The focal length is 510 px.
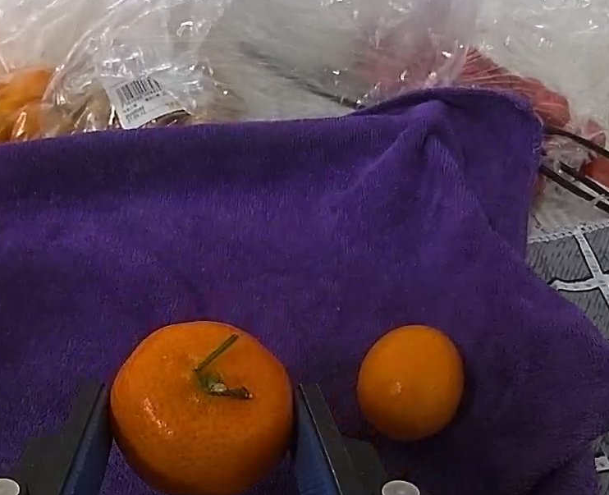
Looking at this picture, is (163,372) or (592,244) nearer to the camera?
(163,372)

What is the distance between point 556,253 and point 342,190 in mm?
100

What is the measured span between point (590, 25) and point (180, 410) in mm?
335

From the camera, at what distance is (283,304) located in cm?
18.2

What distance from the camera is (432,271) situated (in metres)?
0.18

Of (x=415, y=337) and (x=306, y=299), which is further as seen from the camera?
(x=306, y=299)

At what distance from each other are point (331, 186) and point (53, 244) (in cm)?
12.4

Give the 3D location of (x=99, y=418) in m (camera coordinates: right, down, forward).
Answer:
(-0.041, 0.035, 0.093)

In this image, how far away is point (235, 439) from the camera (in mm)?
96

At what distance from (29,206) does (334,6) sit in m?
0.17

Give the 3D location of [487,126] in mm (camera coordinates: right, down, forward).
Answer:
(87, -55, 221)

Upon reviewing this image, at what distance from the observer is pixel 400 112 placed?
0.23 meters

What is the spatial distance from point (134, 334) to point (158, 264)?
0.03 m

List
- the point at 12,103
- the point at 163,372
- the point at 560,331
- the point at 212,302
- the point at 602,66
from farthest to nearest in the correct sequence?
the point at 602,66 > the point at 12,103 > the point at 212,302 > the point at 560,331 > the point at 163,372

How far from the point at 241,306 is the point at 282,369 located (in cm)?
6.8

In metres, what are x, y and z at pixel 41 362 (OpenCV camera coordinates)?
(-0.091, 0.041, 0.157)

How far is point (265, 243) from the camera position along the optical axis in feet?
0.67

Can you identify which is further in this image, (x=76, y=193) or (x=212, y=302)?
(x=76, y=193)

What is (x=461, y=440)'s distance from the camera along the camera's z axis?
5.40 inches

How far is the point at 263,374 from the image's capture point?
0.355 ft

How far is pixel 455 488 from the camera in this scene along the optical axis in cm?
13.0

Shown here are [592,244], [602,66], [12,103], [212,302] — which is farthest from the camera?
[602,66]

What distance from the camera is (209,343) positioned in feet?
0.36
